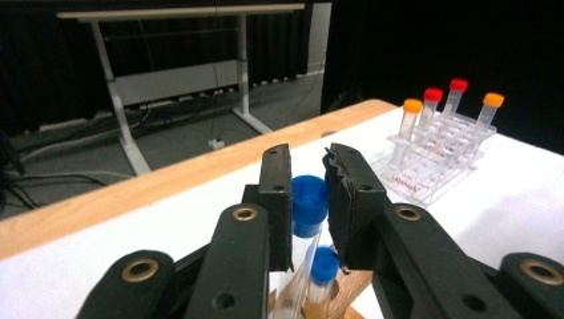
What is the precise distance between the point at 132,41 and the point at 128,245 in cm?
172.3

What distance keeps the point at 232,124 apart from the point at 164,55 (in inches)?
23.58

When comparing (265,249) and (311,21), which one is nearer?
(265,249)

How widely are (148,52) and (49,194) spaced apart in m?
0.96

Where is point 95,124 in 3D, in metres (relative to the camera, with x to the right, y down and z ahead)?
(-1.188, -0.228, 1.822)

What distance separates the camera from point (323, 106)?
1686mm

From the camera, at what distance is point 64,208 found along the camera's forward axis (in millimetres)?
378

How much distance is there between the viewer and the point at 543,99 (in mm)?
817

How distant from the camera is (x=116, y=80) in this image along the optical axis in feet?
4.77

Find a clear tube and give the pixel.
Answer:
(309,202)

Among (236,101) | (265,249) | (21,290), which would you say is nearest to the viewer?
(265,249)

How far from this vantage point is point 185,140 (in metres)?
1.72

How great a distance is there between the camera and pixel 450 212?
36.9 cm

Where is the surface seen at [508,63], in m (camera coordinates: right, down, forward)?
(0.696, -0.298, 0.879)

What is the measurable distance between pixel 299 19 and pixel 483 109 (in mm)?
2336

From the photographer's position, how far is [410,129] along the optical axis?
1.195ft

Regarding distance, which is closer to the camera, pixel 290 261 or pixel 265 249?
pixel 265 249

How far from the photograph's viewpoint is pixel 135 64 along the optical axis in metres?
1.73
